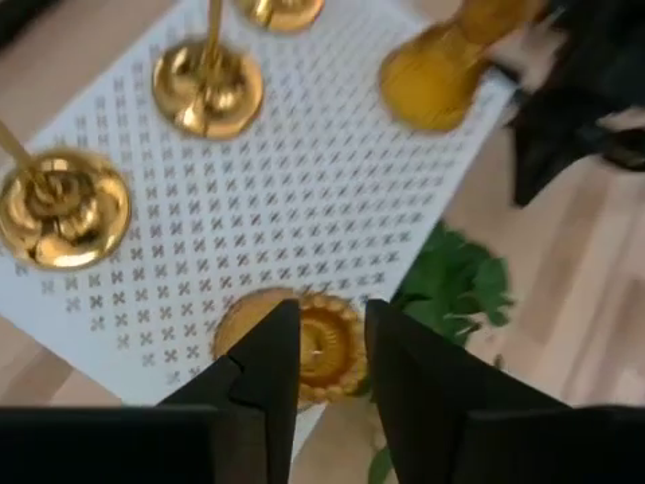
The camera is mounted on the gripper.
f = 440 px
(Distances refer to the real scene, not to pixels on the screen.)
The straight-line distance between the spot at pixel [367, 218] and the spot at pixel [63, 166] is 178 mm.
The straight-line distance between the spot at pixel [206, 206] and the spot at pixel [215, 230] is 16 mm.
The straight-line distance between the spot at pixel [641, 300] and the spot at pixel [70, 124] is 600 mm.
Seen from the camera, the spot at pixel [215, 230] lies at a depth of 251 mm.
From the viewpoint of this photo, the spot at pixel [246, 160] is 267 mm away.
Between the spot at pixel [641, 300] and the spot at pixel [367, 218], the nearer to the camera turns out to be the spot at pixel [367, 218].
The distance between the lens and the spot at pixel [206, 206] is 253 mm.
In this image, the depth of the spot at pixel [63, 166] is roughly 224 mm.
